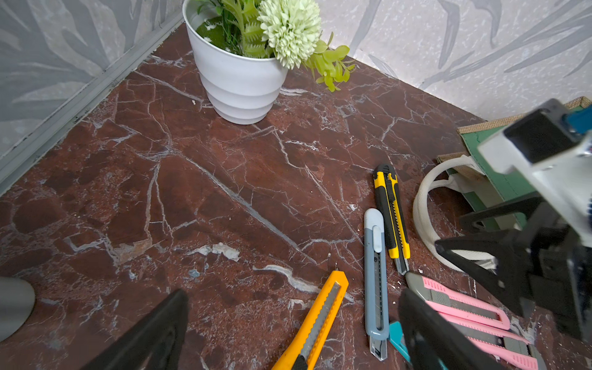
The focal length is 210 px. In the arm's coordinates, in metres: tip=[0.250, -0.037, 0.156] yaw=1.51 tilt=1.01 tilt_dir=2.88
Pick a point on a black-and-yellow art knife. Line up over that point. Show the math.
Black-and-yellow art knife: pixel (387, 195)
Where the gripper would land: (253, 306)
Error right in the image ≈ 0.185 m
Error up in the image ≈ 0.135 m
Image right, in the arm's axes = (cos(yaw), sin(yaw)) = (cos(1.51), sin(1.51)) = (0.061, 0.998)
Image up, in the arm's axes = (-sin(yaw), cos(yaw)) = (-0.998, 0.061)
Move = error right × image right + error up × image up = 0.185 × (0.061, 0.998) + 0.135 × (-0.998, 0.061) = (-0.123, 0.193) m
Goal = tip + move = (0.250, -0.037) + (-0.123, 0.193) = (0.127, 0.156) m
Length of the move = √((-0.123)² + 0.193²) = 0.229 m
Lined up to begin with (within 0.02 m)? 0.229 ≥ 0.02, so no
